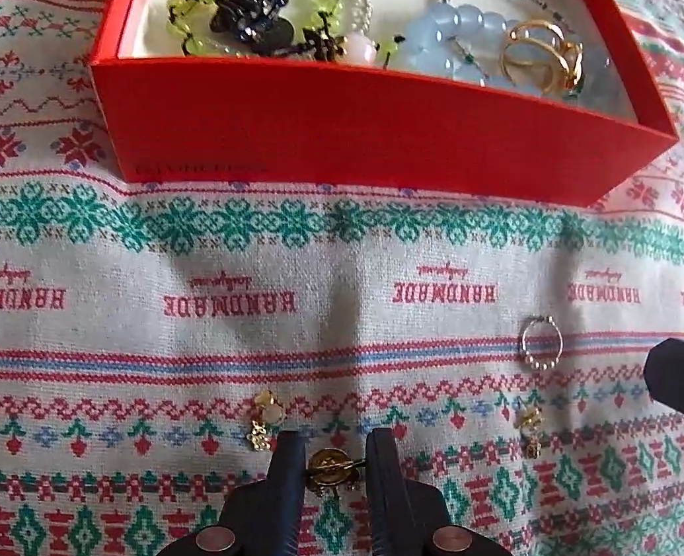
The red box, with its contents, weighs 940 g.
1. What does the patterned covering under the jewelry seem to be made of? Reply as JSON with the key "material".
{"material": "fabric"}
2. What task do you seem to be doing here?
Picking up small jewelry pieces
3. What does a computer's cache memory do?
It keeps frequently used data close to the processor so it can be reached faster.
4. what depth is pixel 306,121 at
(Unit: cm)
12.4 centimeters
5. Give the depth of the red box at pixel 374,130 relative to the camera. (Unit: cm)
12.9 centimeters
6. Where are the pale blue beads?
The pale blue beads are in the red box.
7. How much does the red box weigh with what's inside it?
940 g
